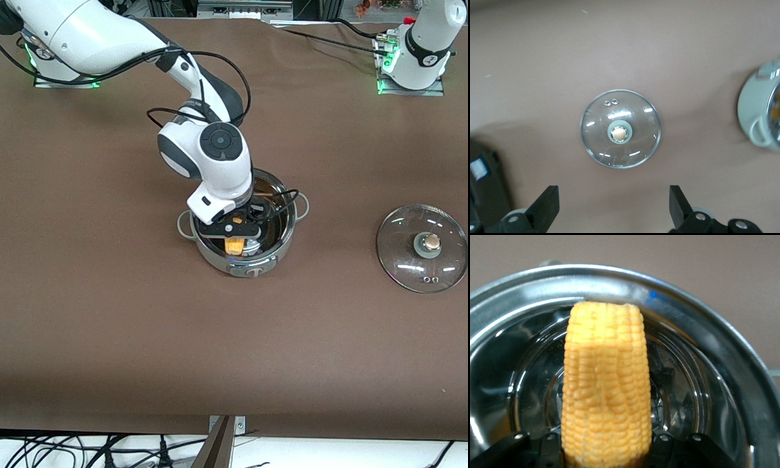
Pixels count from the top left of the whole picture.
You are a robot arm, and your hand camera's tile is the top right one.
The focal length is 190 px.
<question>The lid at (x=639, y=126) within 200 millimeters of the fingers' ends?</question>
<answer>nope</answer>
